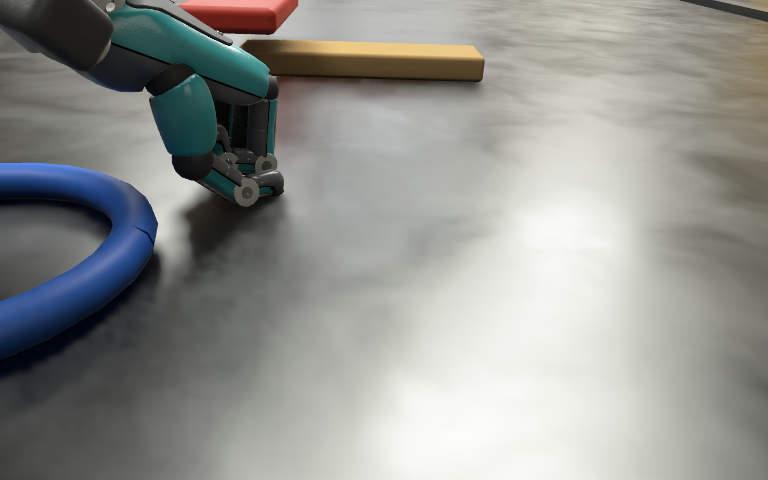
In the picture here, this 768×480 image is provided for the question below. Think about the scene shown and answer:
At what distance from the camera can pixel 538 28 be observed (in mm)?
670

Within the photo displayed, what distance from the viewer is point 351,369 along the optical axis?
5.77 inches

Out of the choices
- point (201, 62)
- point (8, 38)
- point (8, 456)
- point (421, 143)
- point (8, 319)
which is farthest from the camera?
point (8, 38)

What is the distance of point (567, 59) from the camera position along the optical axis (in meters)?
0.51

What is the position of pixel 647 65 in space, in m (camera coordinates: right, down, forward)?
(0.229, -0.151, 0.502)

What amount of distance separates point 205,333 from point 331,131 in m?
0.18

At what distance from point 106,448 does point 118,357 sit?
0.03 m

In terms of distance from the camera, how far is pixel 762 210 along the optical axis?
241 mm

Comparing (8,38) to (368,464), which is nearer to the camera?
(368,464)

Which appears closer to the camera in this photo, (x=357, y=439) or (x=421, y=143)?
(x=357, y=439)

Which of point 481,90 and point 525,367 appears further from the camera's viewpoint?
point 481,90

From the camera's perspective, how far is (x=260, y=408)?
13.4cm

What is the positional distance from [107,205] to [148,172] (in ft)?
0.18

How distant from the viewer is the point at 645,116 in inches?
14.19

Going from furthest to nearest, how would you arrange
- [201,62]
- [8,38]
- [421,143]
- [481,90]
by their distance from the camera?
[8,38]
[481,90]
[421,143]
[201,62]

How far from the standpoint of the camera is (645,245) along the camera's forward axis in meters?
0.21

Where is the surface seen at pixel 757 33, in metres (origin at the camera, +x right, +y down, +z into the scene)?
(0.449, -0.248, 0.696)

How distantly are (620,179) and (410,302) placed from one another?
0.475 ft

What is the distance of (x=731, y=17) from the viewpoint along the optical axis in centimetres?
82.8

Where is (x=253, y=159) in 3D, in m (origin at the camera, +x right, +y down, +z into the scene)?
(-0.052, -0.032, 0.229)

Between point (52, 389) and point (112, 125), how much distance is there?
20.9 centimetres

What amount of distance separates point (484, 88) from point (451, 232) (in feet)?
0.74

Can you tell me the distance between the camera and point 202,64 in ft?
0.64
